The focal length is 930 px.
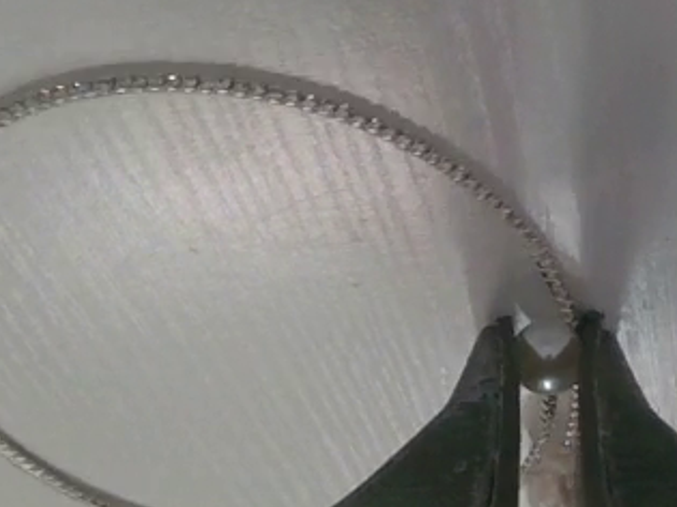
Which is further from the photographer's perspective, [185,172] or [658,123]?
[185,172]

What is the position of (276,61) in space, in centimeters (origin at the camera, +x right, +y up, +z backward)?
(-0.7, 2.4, -12.3)

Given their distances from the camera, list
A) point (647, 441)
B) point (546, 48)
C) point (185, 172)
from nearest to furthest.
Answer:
1. point (647, 441)
2. point (546, 48)
3. point (185, 172)

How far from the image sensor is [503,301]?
0.143 meters

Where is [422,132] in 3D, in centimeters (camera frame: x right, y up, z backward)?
(1.1, 1.6, -12.5)

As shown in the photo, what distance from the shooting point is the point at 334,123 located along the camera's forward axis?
127 mm

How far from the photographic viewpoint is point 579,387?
11.0 cm

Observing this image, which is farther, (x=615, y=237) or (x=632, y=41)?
(x=615, y=237)

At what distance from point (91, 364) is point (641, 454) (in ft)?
0.352

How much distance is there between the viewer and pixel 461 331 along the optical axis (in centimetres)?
14.9

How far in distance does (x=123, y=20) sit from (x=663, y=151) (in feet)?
0.232

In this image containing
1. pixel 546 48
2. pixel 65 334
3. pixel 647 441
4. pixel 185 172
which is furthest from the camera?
pixel 65 334

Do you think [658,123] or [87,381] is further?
[87,381]

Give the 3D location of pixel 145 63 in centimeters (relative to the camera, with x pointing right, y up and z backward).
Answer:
(-2.4, 2.4, -12.7)

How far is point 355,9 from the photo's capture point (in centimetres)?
11.5

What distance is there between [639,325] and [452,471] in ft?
0.210

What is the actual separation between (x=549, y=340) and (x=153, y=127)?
0.065 m

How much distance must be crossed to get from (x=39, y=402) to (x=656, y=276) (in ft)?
0.364

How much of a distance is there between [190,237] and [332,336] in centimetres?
2.7

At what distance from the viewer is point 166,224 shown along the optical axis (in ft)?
0.477

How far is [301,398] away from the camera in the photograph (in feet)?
0.546

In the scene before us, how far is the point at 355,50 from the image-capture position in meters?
0.119

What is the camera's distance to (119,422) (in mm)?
180
